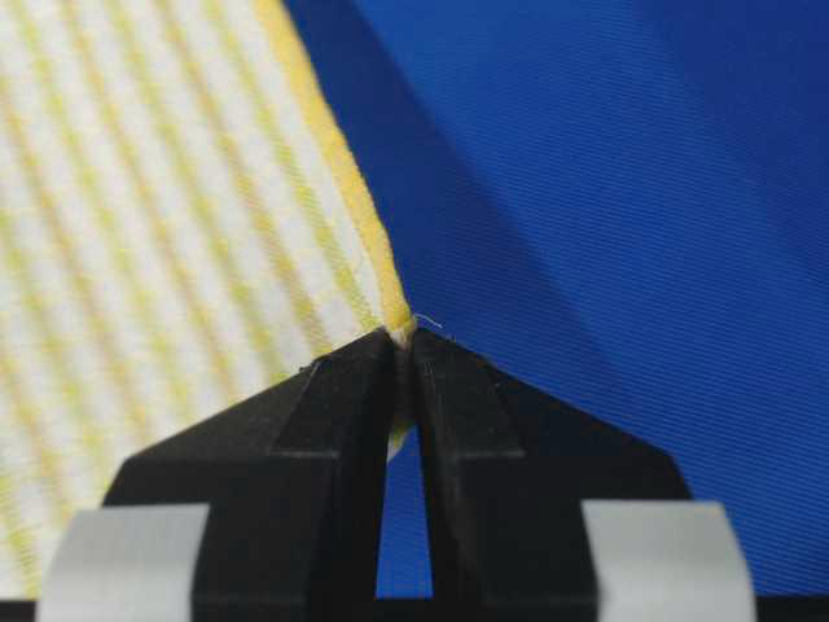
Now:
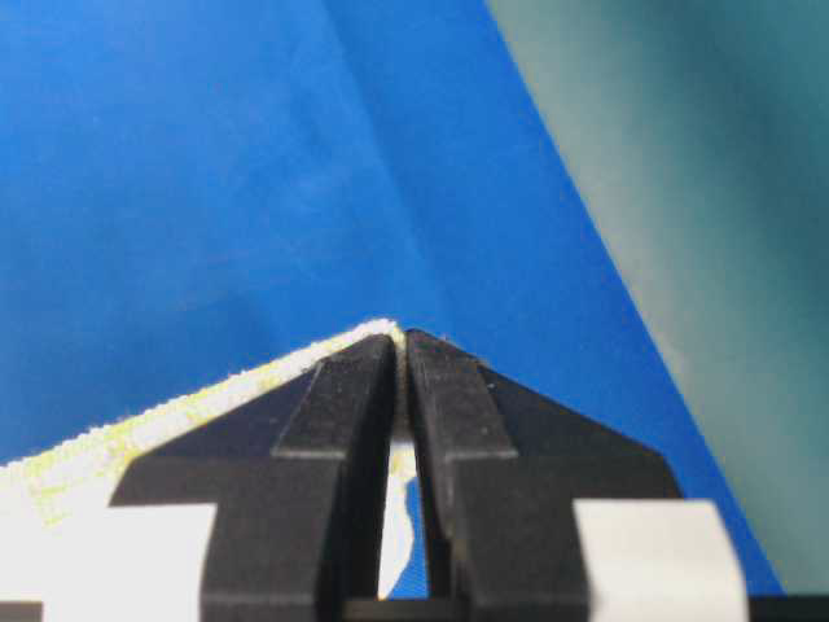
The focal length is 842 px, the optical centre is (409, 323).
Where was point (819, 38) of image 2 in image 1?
out of view
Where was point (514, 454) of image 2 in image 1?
on the gripper
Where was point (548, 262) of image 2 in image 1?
out of view
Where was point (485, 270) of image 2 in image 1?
out of view
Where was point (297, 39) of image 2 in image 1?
out of view
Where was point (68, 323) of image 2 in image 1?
out of view
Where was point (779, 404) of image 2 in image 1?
out of view
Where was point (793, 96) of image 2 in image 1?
out of view
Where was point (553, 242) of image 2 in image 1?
out of view
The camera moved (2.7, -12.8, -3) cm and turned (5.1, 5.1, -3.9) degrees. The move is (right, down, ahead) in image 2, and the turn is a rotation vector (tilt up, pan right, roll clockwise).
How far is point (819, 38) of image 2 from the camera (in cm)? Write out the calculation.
Same point in image 1: out of view, so can't triangulate
Estimated depth ≈ 38.6 cm
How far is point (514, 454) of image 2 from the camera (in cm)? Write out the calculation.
Same point in image 1: it moves with the camera, so can't triangulate
Estimated depth ≈ 9.0 cm
